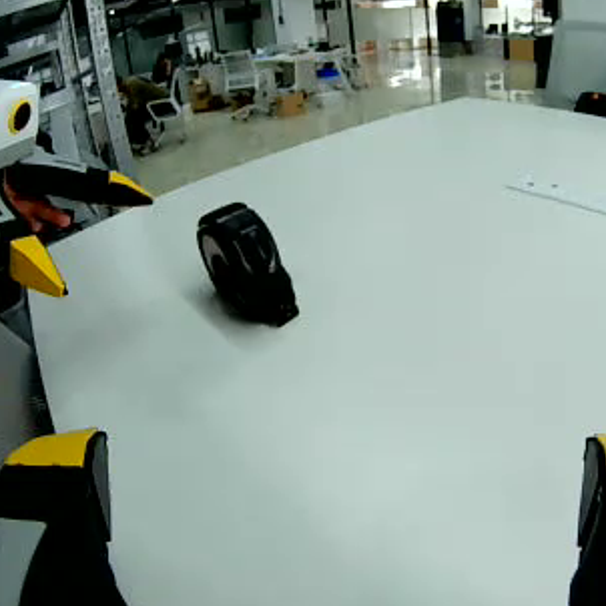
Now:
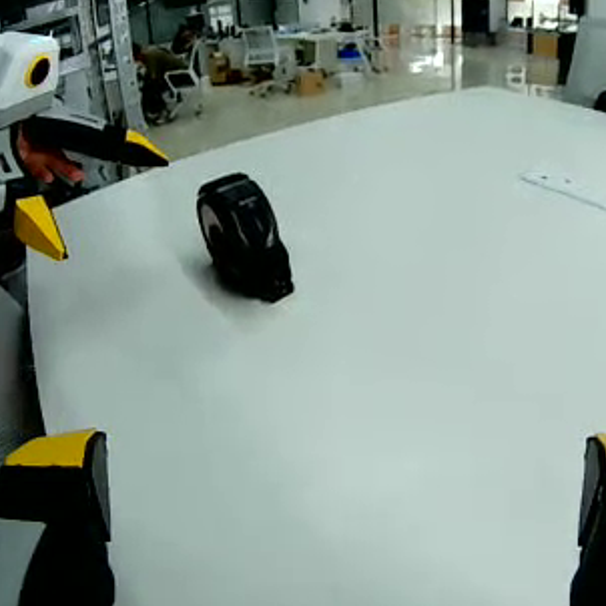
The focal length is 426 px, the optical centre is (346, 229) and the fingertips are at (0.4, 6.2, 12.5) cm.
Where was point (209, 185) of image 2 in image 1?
[209, 216]
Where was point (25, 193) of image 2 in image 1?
[18, 234]
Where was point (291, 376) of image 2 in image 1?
[301, 395]
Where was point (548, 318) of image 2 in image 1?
[546, 320]
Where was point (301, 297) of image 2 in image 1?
[306, 319]
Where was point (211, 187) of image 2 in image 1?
[211, 218]
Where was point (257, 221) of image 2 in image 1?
[260, 249]
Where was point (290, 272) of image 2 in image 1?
[294, 295]
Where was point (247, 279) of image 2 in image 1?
[253, 305]
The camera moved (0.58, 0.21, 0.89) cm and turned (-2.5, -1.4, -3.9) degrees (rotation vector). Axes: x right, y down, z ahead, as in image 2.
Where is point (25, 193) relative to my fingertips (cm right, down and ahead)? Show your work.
Same point in image 1: (18, 234)
Lens distortion: too large to triangulate
Depth by eye ≈ 21.7 cm
Right of the camera ≈ -20.8 cm
Down from the camera ≈ -2.3 cm
Offset = (right, down, depth) - fingertips = (-20.8, -2.3, 21.7) - (0.4, 6.2, 12.5) = (-21.2, -8.5, 9.2) cm
If I closed now, would that point be between the fingertips? no
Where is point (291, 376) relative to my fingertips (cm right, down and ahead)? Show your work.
Same point in image 1: (301, 395)
Lens distortion: too large to triangulate
Depth by eye ≈ 25.4 cm
Right of the camera ≈ -3.4 cm
Down from the camera ≈ 9.2 cm
Offset = (right, down, depth) - fingertips = (-3.4, 9.2, 25.4) - (0.4, 6.2, 12.5) = (-3.8, 3.0, 12.9) cm
If I closed now, would that point be between the fingertips? no
